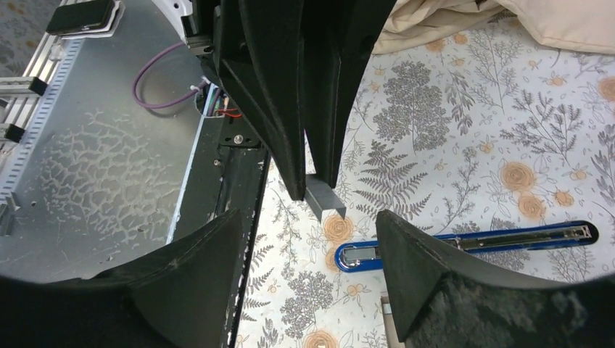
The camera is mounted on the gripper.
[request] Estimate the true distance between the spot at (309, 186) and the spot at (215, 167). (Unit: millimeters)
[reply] 357 mm.
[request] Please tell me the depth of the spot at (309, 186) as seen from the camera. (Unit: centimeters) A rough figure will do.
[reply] 16 cm.
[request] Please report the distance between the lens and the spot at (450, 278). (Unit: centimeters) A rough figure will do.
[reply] 7 cm.
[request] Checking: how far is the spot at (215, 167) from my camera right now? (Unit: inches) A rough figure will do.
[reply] 19 in.
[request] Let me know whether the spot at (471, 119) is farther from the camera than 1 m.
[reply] No.
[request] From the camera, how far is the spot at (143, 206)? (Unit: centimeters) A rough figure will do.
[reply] 49 cm.
